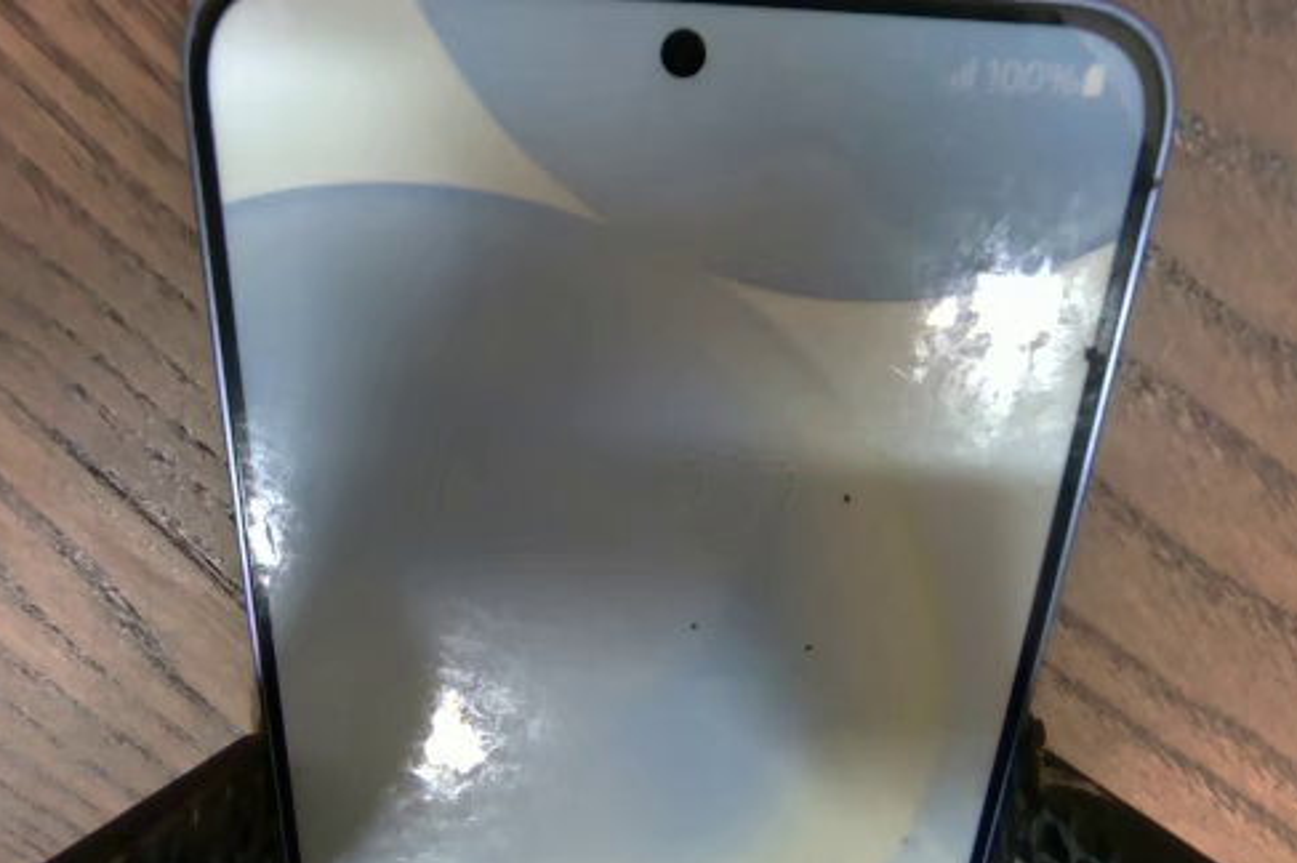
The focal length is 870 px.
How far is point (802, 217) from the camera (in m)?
0.07
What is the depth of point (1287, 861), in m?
0.11
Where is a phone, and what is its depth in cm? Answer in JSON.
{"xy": [672, 265], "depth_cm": 6.9}
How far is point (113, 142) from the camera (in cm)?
7.6
